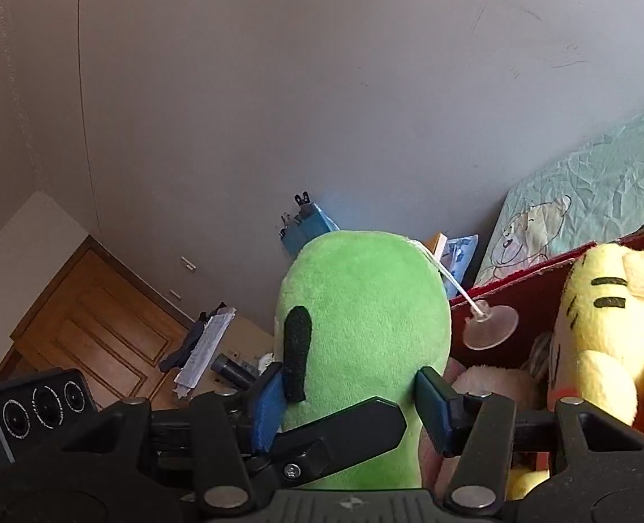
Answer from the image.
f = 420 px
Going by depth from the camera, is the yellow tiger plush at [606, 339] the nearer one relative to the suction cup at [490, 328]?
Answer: yes
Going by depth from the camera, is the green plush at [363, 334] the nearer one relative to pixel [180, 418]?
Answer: no
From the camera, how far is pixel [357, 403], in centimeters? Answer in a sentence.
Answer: From where the picture was taken, pixel [357, 403] is about 12.9 centimeters away.
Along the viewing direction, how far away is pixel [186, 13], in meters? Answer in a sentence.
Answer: Pixel [186, 13] appears at a camera distance of 0.797 meters.
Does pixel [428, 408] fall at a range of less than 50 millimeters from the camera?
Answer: no
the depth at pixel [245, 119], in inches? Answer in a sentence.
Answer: Pixel [245, 119] has a depth from the camera of 38.6 inches.
